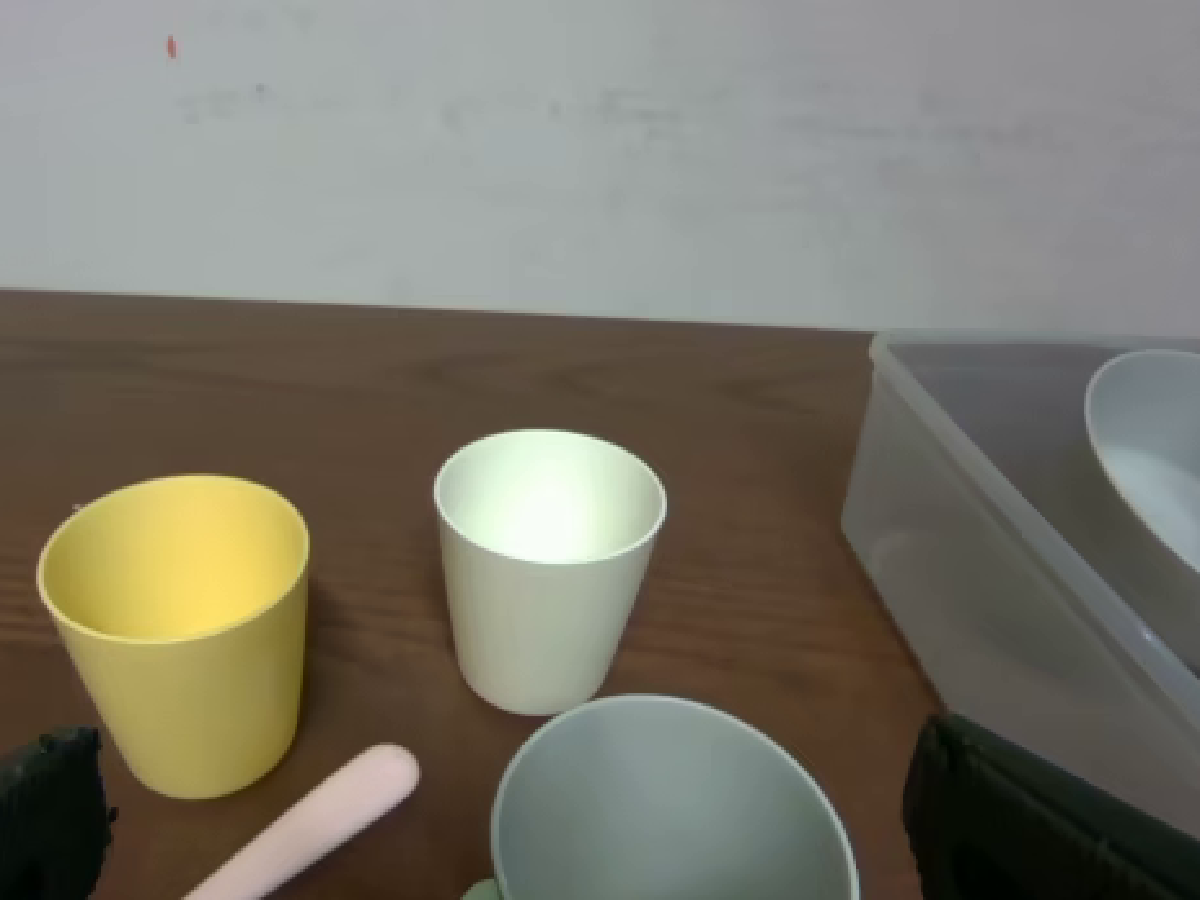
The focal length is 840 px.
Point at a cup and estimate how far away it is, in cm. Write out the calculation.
Location: (169, 572)
Edges: (174, 477), (174, 795)
Apparent span = 795 - 477 = 318 px
True span ~ 10.1 cm
Depth = focal length * true span / apparent span = 840 * 10.1 / 318 = 26.7 cm
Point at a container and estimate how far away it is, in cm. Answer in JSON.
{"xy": [976, 521], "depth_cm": 28.2}
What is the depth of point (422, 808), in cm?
27.4
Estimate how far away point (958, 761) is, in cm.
8.5
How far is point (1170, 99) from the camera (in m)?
0.509
